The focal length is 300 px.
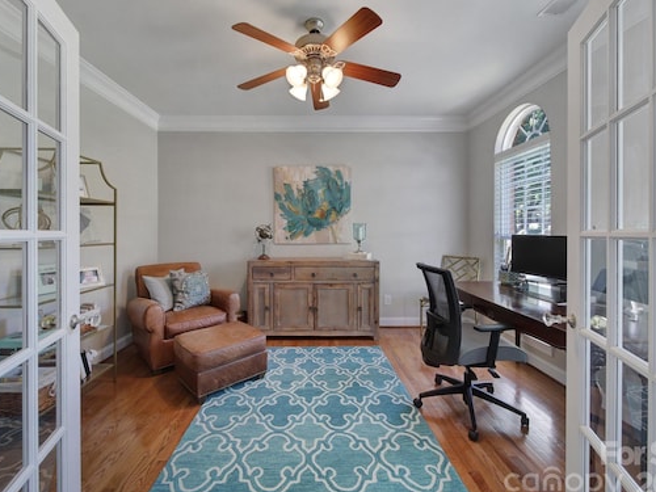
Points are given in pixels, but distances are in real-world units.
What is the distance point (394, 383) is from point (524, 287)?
4.16 ft

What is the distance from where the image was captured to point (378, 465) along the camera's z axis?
1621mm

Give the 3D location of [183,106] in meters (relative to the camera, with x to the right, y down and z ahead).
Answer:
(-1.63, -1.56, 3.25)

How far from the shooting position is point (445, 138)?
3.78 meters

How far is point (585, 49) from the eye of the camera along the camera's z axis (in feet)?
3.44

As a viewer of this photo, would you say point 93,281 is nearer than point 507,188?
Yes

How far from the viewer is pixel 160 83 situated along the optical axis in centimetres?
271

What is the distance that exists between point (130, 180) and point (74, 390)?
8.58 ft

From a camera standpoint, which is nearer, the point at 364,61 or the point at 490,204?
the point at 364,61

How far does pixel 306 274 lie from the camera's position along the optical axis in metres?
3.37

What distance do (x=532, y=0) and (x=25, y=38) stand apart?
2460mm

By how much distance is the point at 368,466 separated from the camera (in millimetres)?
1611

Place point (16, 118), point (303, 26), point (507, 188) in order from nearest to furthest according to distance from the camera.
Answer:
point (16, 118) → point (303, 26) → point (507, 188)

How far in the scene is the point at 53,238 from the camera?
941 millimetres

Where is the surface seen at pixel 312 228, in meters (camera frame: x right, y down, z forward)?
(-0.20, -0.22, 3.73)

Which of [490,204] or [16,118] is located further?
[490,204]

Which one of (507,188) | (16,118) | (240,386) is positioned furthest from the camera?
(507,188)

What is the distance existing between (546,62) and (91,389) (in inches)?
174

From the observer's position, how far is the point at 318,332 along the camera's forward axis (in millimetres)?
3370

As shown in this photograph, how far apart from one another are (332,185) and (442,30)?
1942mm

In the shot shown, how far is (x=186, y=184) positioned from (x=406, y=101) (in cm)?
271

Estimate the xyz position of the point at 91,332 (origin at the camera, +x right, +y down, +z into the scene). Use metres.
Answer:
(-1.71, 0.62, 2.11)

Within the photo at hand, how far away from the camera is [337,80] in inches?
74.1
